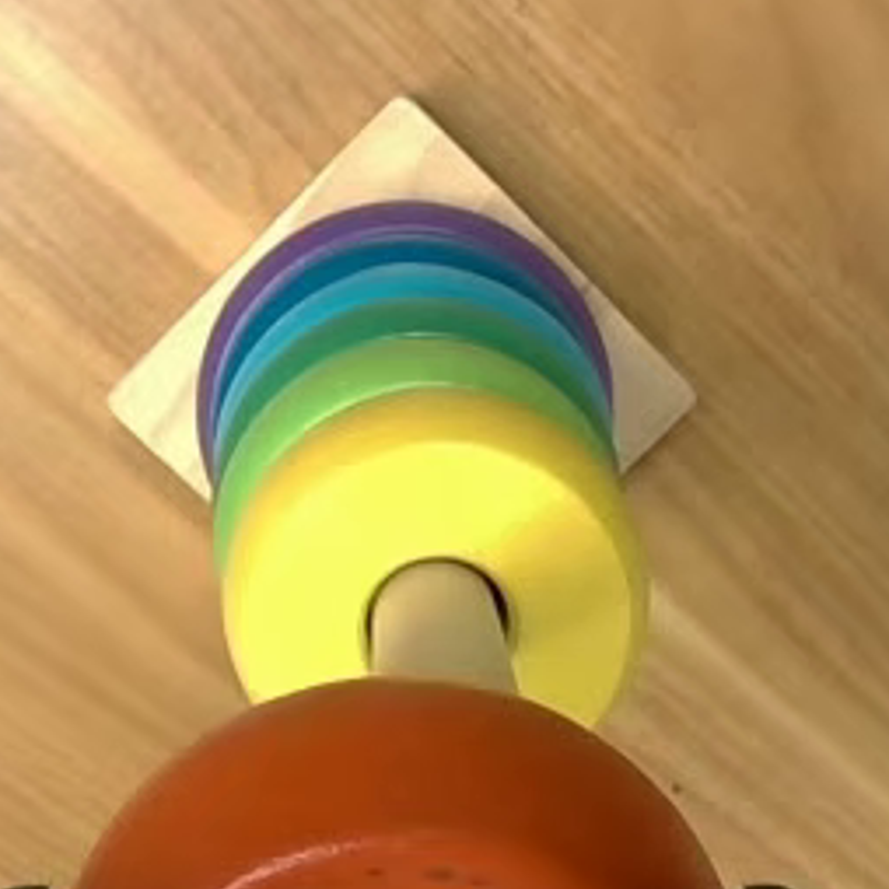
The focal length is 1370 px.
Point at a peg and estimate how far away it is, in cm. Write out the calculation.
Position in the image: (439, 631)
Edges: (368, 613), (504, 631)
Size in pixels = √((504 - 368)² + (631 - 613)²) = 137 px
Real size ≈ 1.5 cm
Depth = focal length × real size / size in pixels = 1370 × 1.5 / 137 = 15.0 cm
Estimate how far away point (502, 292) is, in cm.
21.1
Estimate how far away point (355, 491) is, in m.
0.147
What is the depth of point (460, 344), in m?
0.175
